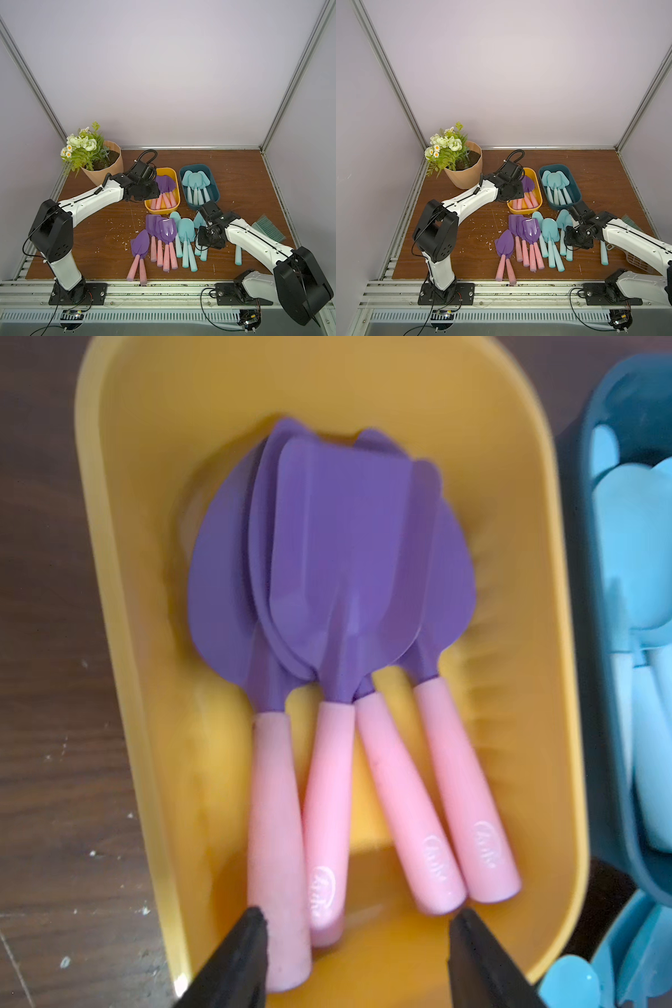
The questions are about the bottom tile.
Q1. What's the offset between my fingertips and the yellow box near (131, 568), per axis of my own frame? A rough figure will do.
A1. left 69 millimeters, up 66 millimeters and forward 58 millimeters

